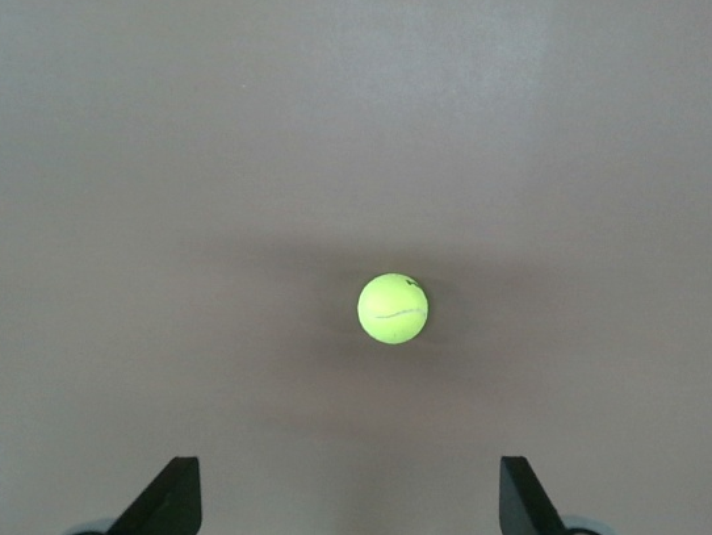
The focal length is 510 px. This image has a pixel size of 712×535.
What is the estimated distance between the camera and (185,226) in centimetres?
52.0

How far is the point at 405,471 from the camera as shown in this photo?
55.6 centimetres

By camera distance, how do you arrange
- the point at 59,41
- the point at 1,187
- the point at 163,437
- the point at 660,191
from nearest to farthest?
the point at 660,191 < the point at 59,41 < the point at 1,187 < the point at 163,437

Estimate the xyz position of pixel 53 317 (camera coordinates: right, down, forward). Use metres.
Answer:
(-0.327, 0.054, 0.565)

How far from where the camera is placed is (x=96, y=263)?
0.543 m

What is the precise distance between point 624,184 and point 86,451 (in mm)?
649

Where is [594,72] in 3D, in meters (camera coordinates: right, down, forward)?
(0.210, -0.171, 0.437)

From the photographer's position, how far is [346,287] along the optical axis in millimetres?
515

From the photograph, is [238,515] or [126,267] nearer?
[126,267]

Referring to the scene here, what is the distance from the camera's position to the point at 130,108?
0.499m

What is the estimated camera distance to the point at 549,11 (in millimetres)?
430

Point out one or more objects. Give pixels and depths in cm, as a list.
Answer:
- tennis ball [393, 310]: 46.3 cm

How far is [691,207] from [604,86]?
0.139m

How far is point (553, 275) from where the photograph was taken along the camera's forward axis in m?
0.485

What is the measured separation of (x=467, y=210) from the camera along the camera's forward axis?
48.1 centimetres

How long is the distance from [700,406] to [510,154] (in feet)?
1.067

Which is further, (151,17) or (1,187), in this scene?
(1,187)

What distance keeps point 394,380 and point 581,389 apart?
0.192 m
